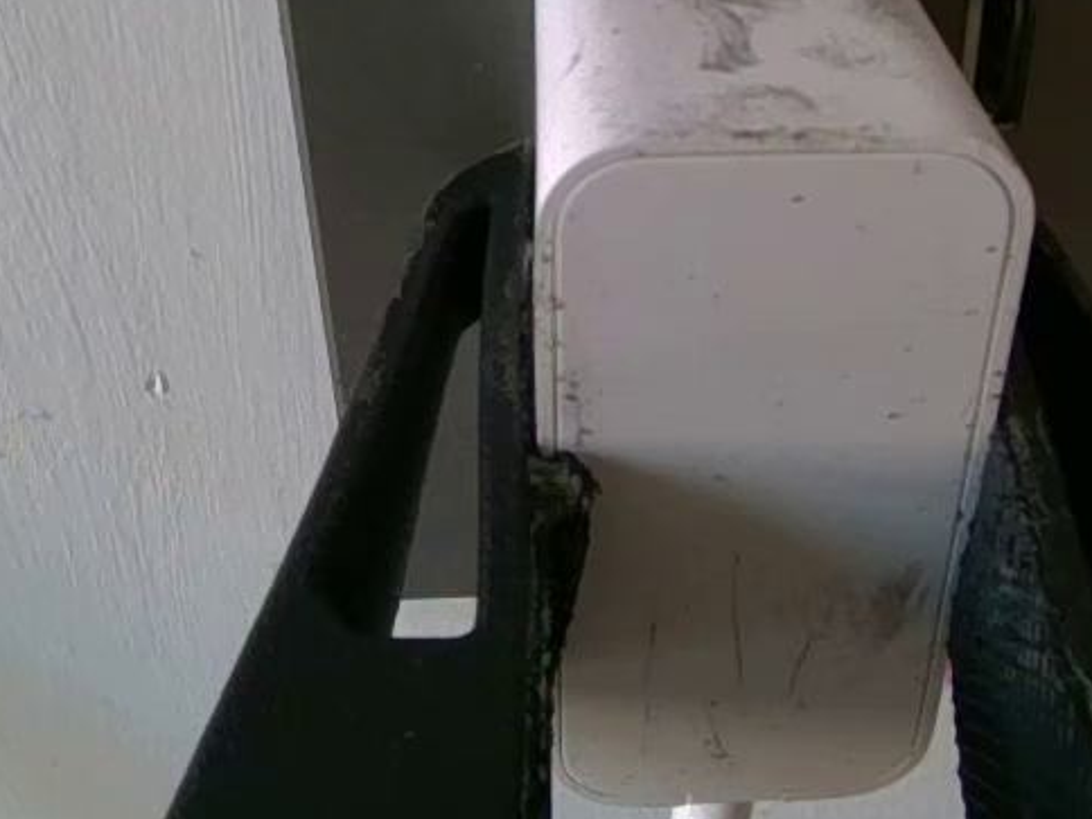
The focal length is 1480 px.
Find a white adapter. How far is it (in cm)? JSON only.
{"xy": [777, 183], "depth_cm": 8.7}
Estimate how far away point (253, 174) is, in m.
0.139
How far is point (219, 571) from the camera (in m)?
0.164
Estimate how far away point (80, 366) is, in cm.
14.9
